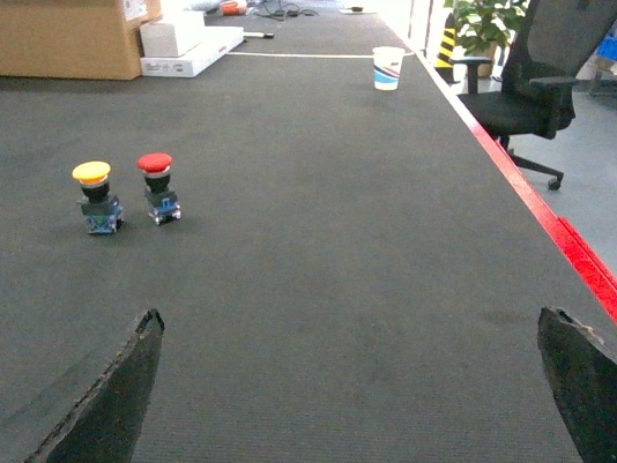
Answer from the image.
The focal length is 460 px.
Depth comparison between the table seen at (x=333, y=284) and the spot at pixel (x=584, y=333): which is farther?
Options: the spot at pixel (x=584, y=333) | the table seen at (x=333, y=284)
the table seen at (x=333, y=284)
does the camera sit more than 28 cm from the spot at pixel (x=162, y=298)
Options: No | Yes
Yes
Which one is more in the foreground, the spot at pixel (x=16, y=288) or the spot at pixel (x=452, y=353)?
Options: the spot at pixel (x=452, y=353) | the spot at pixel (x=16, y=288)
the spot at pixel (x=452, y=353)
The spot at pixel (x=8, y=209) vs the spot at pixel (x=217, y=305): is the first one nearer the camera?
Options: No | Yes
No
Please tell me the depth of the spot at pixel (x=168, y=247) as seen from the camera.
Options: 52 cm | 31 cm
52 cm
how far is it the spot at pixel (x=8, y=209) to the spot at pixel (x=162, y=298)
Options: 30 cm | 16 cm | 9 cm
30 cm
